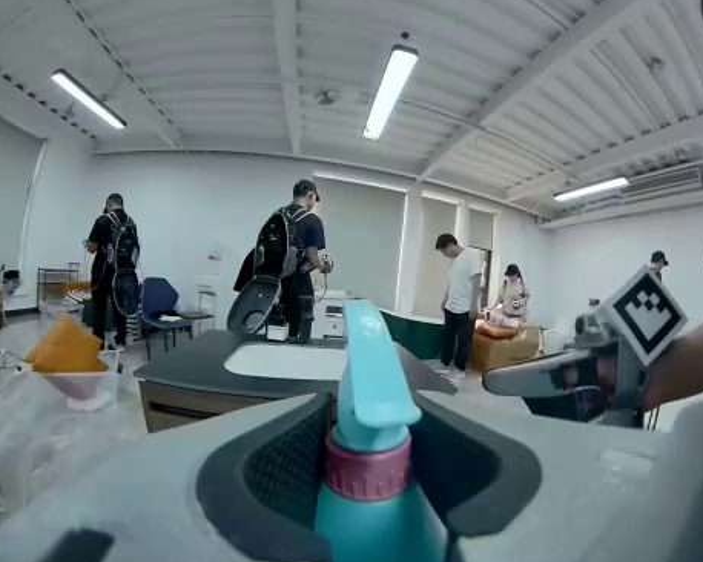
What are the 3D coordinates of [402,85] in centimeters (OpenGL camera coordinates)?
(38.3, 155.7, -148.3)

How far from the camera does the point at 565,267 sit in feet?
11.883

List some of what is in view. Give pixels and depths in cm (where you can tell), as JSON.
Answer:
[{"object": "pink collar", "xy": [369, 464], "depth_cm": 6.8}, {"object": "spray bottle", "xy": [369, 507]}]

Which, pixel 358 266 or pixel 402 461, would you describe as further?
pixel 358 266

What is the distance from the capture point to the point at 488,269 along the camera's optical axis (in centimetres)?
408.5

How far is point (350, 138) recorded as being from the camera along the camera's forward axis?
9.612 feet

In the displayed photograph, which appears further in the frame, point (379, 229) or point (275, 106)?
point (379, 229)

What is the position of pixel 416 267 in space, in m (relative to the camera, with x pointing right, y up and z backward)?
(1.067, 0.216, -3.691)

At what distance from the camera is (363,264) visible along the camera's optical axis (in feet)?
11.757

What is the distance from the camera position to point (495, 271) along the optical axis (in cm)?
397.3

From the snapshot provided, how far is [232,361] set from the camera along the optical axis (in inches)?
24.46

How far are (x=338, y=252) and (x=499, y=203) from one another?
10.806ft

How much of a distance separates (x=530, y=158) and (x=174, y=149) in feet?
17.251

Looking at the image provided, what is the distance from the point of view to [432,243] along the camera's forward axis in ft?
12.480

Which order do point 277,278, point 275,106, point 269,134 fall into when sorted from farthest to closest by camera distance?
point 269,134 > point 275,106 > point 277,278

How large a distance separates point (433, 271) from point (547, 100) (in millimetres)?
2894

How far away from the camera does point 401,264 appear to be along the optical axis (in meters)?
3.677

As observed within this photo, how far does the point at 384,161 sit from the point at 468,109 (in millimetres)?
1527
